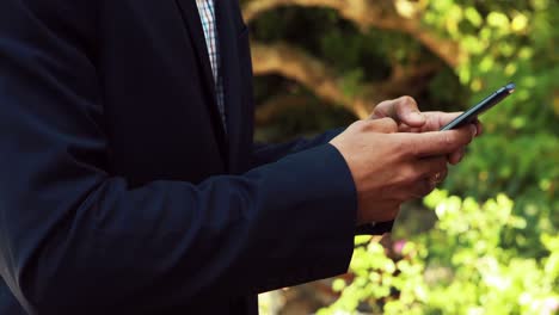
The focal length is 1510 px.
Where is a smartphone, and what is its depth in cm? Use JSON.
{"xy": [480, 107], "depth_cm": 183.2}
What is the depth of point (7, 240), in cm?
165.7
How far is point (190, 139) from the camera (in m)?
1.835
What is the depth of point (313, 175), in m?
1.732
